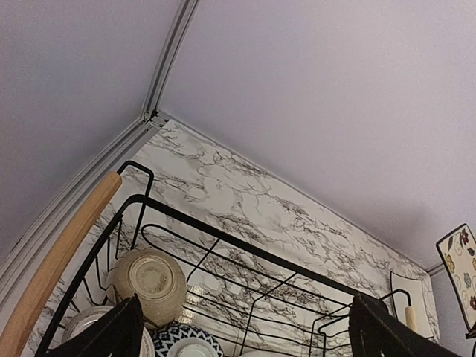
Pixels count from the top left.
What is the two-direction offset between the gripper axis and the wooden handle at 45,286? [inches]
5.6 in left; 1.4 in down
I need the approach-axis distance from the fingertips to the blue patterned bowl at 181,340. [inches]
3.8 in
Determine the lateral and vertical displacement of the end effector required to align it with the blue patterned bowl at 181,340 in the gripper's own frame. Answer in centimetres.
7.7 cm left; 19.8 cm down
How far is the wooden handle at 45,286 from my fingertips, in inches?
5.9 in
